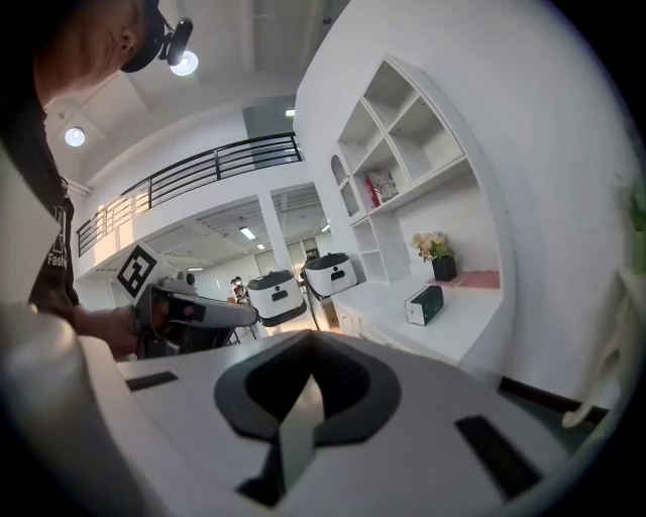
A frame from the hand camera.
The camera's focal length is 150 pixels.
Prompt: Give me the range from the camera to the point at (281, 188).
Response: approximately 2.39 m

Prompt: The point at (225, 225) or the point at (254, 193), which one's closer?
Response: the point at (254, 193)

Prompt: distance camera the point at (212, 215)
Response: approximately 2.71 m

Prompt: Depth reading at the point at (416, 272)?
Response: approximately 1.02 m

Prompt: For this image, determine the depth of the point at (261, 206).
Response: approximately 2.29 m

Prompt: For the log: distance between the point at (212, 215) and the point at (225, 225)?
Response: approximately 0.66 m

